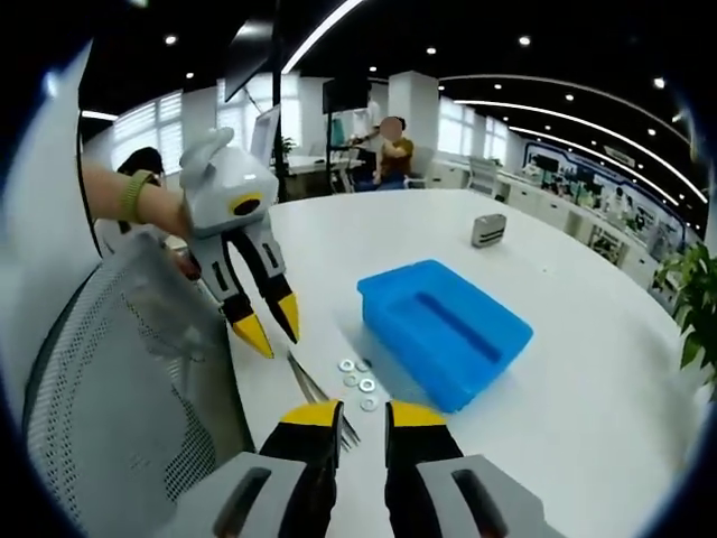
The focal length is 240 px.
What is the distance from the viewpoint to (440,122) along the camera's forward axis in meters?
3.907

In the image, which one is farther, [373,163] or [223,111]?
[223,111]

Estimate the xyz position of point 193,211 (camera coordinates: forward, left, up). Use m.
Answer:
(0.137, 0.124, 0.056)

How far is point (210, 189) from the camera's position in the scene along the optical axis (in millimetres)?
132

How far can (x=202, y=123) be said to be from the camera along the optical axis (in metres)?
2.481

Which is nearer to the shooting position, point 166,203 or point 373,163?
point 166,203

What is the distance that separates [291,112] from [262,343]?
4.312m

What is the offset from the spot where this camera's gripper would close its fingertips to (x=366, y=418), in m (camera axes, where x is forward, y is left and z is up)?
(0.056, -0.001, -0.051)

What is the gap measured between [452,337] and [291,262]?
0.283 m

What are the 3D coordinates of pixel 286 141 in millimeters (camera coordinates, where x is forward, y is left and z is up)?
(2530, 968, 1875)

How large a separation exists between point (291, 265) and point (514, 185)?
265.2 centimetres

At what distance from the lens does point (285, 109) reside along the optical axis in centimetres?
300.3

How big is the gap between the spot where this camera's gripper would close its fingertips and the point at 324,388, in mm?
94

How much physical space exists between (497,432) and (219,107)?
4.520m

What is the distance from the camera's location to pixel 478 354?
0.233 metres

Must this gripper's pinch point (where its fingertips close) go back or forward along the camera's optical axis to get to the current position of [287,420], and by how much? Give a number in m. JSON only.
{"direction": "back", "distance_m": 0.048}

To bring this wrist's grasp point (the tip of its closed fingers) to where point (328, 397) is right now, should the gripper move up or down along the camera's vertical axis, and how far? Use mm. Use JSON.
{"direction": "down", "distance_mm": 38}

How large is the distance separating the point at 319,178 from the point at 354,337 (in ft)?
8.705

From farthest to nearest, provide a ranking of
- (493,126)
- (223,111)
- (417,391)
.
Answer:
1. (493,126)
2. (223,111)
3. (417,391)

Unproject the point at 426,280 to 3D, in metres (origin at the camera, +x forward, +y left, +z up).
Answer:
(0.306, -0.086, 0.009)

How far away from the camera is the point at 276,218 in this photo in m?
0.599

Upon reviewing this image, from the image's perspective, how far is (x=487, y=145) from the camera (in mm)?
4681

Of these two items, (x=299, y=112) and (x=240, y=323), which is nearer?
(x=240, y=323)

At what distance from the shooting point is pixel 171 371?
16.4 cm

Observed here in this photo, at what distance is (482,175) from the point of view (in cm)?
230.1

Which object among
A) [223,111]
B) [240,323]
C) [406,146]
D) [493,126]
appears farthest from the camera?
[493,126]

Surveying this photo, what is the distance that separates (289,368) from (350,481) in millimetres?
126
